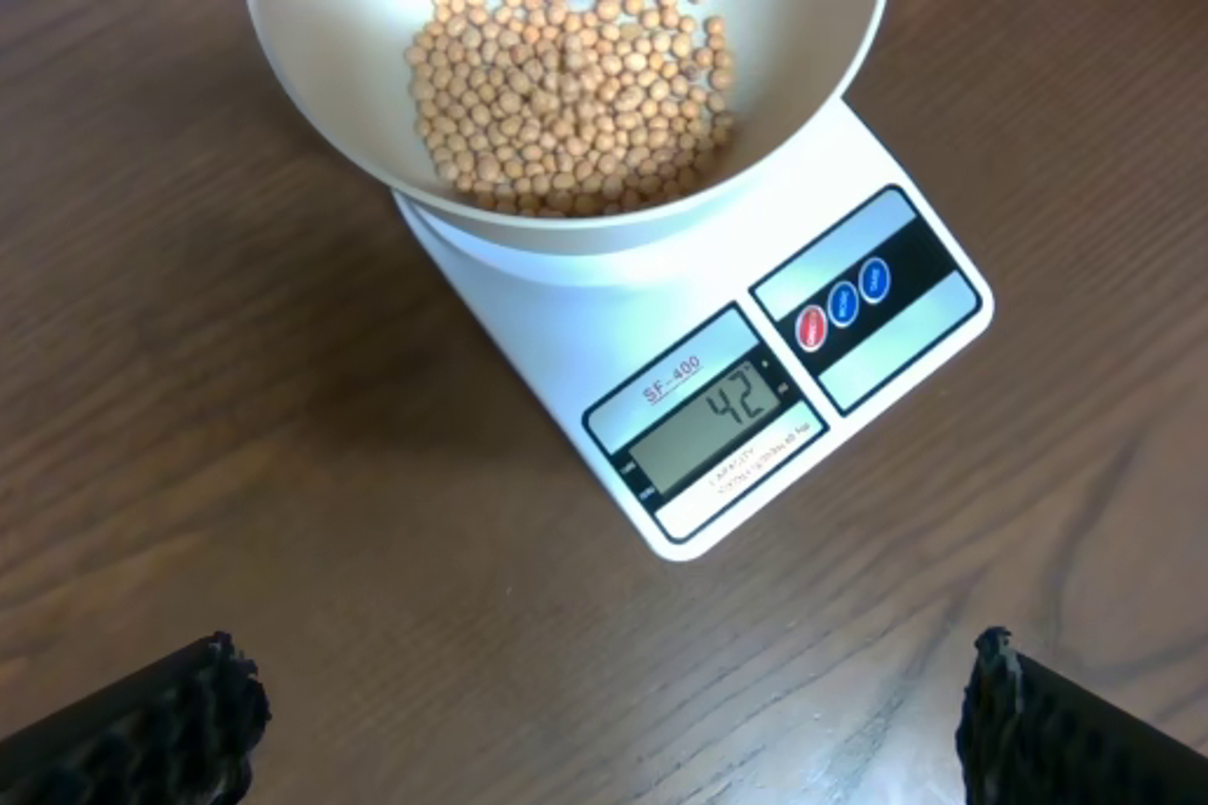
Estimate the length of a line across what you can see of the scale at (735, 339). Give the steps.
Physical span ≈ 15.2 cm
Opposite edges: (533, 389), (872, 133)
Apparent span = √((872 − 533)² + (389 − 133)²) = 425 px
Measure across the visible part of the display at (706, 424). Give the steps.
Physical span ≈ 5.1 cm
Opposite edges: (645, 471), (763, 382)
Apparent span = √((763 − 645)² + (471 − 382)²) = 148 px
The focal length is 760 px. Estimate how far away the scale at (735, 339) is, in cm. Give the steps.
Depth = focal length × physical span ÷ apparent span = 760 × 15.2 ÷ 425 = 27.2 cm
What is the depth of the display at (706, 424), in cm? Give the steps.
Depth = focal length × physical span ÷ apparent span = 760 × 5.1 ÷ 148 = 26.2 cm
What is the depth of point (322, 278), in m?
0.281
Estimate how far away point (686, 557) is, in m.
0.254
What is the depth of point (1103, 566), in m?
0.268
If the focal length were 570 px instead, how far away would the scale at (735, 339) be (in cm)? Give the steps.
Depth = focal length × physical span ÷ apparent span = 570 × 15.2 ÷ 425 = 20.4 cm
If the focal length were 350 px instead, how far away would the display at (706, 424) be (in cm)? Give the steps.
Depth = focal length × physical span ÷ apparent span = 350 × 5.1 ÷ 148 = 12.1 cm
